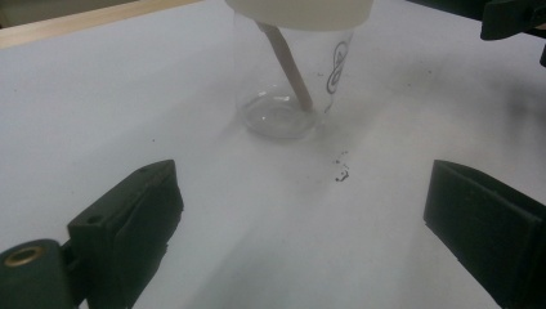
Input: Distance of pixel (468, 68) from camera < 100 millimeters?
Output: no
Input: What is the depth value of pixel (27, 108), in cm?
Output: 20.4 centimeters
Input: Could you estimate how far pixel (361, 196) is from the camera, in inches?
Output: 6.9 inches
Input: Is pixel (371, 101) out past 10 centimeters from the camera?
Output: yes
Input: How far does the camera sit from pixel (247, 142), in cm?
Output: 20.0 centimeters
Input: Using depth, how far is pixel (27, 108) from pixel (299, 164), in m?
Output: 0.203 meters
